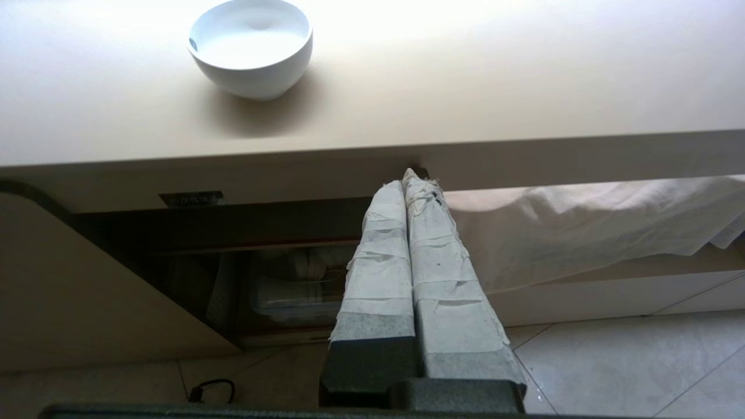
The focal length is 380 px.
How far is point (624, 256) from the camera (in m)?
0.797
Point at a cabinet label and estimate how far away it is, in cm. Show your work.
Position in the image: (192, 198)
Opposite edges: (163, 201), (224, 197)
Apparent span = √((224 − 163)² + (201 − 197)²) = 61 px
True span ≈ 6.6 cm
Depth = focal length × true span ÷ apparent span = 380 × 6.6 ÷ 61 = 41.1 cm
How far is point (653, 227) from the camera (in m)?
0.736
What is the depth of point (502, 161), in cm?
37.2
